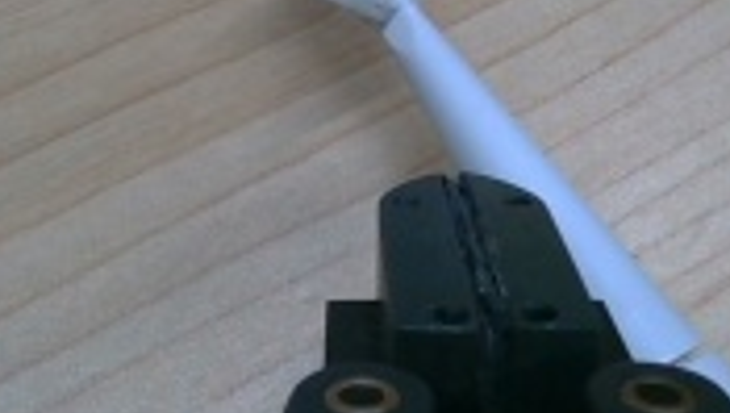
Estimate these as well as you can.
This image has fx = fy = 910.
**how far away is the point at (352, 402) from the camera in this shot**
74 millimeters

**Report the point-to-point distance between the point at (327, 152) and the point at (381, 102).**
12 millimeters

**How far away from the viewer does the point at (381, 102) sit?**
133 millimeters

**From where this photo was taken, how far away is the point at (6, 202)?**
124 millimeters

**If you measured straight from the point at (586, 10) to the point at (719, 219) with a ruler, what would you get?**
39 millimeters

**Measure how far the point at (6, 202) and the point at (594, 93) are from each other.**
86 millimeters

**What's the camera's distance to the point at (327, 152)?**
129 millimeters

